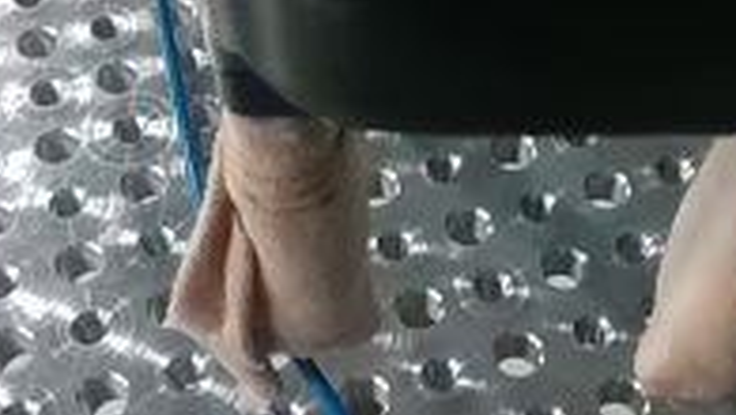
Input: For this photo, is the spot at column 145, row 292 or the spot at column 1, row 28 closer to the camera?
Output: the spot at column 145, row 292
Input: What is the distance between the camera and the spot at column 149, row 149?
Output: approximately 231 millimetres
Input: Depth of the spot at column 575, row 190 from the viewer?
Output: approximately 219 millimetres
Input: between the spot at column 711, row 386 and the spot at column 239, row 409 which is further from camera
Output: the spot at column 239, row 409
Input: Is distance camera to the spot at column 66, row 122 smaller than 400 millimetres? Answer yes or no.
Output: yes
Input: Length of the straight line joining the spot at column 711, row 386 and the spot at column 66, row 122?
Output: approximately 141 millimetres
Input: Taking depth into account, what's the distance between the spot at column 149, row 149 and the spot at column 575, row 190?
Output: approximately 84 millimetres
